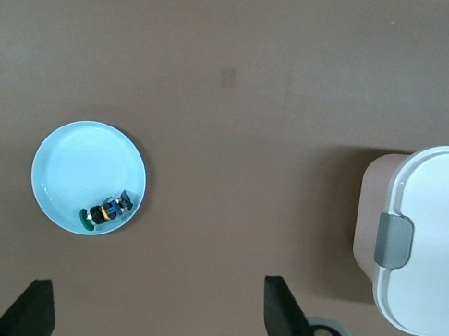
### What's the spacing between the jaw tips and the small switch at (x=105, y=212)? Tell me briefly.
40.7 cm, roughly.

### How far should the hand move laterally to line up with the box at (x=430, y=238)? Tell me briefly.
30.2 cm right, approximately.

### Please estimate how far the box at (x=430, y=238) lies ahead of the gripper tips along its pointing axis. Tell me briefly.
About 25.1 cm along the axis.

